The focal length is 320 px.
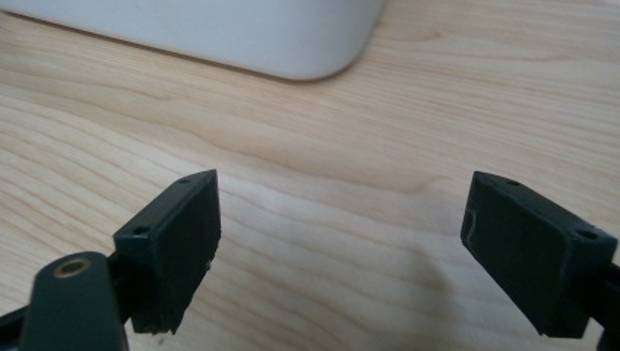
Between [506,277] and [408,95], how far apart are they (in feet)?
0.33

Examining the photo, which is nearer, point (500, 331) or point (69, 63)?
point (500, 331)

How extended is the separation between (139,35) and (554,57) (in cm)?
22.0

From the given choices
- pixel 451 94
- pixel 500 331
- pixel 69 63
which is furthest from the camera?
pixel 69 63

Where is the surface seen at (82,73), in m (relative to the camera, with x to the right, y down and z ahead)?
(-0.126, -0.056, 0.175)

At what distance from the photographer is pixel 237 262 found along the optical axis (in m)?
0.12

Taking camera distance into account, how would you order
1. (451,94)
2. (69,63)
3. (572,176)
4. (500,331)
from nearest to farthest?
(500,331) → (572,176) → (451,94) → (69,63)

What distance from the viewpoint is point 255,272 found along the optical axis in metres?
0.11

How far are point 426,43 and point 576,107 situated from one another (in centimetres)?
7.9

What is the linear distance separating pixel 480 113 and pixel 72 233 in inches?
7.20

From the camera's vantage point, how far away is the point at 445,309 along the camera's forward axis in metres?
0.10

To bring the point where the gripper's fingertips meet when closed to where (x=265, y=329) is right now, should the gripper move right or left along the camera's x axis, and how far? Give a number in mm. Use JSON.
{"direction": "left", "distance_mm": 23}

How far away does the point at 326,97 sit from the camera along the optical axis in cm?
15.7

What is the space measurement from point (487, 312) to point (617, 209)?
0.07 metres

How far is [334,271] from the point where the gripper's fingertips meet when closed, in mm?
28

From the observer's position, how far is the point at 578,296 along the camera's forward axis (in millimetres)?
63

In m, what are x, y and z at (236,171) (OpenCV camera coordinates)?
(-0.031, -0.001, 0.136)

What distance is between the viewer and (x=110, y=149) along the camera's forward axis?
146 mm

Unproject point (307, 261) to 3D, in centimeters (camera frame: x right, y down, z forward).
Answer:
(-0.1, 3.1, 11.5)

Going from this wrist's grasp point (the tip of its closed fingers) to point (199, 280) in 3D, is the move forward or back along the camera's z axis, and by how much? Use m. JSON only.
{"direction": "back", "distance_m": 0.031}

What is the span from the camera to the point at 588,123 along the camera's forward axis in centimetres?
14.2

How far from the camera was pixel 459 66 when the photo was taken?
6.50 inches

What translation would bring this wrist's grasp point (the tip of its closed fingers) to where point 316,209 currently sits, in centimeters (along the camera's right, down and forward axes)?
(-0.6, 0.7, 1.3)

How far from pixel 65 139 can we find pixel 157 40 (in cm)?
6.8

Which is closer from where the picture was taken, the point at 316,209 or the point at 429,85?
the point at 316,209

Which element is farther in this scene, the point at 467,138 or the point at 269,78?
the point at 269,78

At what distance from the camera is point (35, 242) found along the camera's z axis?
0.12 m
